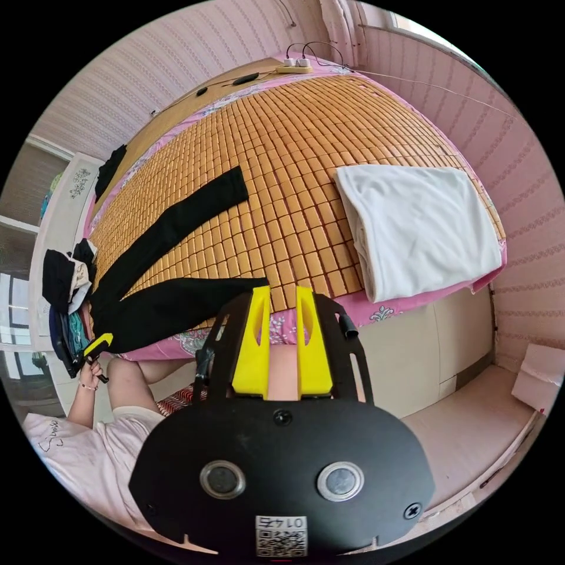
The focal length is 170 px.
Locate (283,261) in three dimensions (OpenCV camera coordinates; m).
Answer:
(-0.001, -0.046, 0.287)

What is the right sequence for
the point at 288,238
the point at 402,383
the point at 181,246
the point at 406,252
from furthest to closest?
the point at 402,383, the point at 181,246, the point at 288,238, the point at 406,252

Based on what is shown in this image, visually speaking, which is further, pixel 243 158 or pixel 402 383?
pixel 402 383

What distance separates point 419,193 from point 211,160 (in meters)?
0.53

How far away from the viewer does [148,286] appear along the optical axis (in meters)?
0.38

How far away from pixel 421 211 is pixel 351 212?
5.18 inches

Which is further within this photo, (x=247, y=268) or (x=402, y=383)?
(x=402, y=383)

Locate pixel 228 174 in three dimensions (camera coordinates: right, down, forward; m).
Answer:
(-0.137, -0.278, 0.337)

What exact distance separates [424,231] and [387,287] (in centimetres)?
12.7

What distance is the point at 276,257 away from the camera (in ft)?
0.96

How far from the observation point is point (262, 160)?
0.32 metres

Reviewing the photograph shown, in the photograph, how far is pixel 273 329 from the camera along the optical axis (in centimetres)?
29.1

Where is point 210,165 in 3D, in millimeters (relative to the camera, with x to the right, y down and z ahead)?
(-212, -350, 370)

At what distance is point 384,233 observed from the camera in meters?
0.22

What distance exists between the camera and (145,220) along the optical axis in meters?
0.43

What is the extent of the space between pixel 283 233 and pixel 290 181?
0.392ft

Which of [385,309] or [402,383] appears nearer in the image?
[385,309]

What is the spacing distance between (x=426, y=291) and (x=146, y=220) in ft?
2.60

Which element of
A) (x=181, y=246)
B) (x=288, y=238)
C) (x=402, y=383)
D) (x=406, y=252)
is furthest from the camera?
(x=402, y=383)

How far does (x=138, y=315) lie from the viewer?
1.217 feet

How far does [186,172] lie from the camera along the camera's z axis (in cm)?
39.7

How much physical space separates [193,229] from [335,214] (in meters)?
0.32

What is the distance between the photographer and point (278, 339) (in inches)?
11.77
